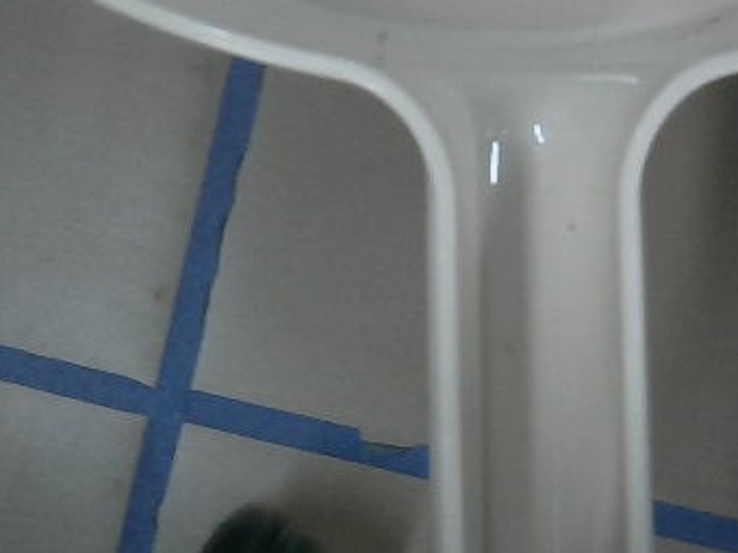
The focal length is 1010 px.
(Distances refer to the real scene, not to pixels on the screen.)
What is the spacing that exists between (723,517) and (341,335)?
12.8cm

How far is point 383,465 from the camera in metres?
0.306

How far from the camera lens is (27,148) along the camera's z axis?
0.305 meters

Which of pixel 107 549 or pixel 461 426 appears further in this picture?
pixel 107 549

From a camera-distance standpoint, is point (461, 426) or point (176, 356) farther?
point (176, 356)

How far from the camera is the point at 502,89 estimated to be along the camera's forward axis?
5.85 inches

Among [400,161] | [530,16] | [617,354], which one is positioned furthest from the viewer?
[400,161]

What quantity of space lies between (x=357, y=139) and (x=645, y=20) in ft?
0.404

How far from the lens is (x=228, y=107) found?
0.298 metres

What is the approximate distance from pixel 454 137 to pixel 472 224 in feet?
0.043

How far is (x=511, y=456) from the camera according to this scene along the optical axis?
0.138 meters

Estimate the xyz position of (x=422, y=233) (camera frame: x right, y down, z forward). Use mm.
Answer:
(16, -13, 299)

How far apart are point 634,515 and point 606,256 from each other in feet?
0.117

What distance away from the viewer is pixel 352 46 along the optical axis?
0.165 meters

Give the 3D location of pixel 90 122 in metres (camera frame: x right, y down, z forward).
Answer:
(-0.081, -0.045, 0.302)

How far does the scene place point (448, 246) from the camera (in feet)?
0.467

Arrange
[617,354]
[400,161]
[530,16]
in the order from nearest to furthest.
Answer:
[617,354] < [530,16] < [400,161]

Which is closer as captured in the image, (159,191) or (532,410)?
(532,410)

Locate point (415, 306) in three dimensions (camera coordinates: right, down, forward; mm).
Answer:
(14, 9, 301)

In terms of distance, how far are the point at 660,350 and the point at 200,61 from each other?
0.160 meters

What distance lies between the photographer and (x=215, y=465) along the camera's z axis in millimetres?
310

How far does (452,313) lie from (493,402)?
0.045ft

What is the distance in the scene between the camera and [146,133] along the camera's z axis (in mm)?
301
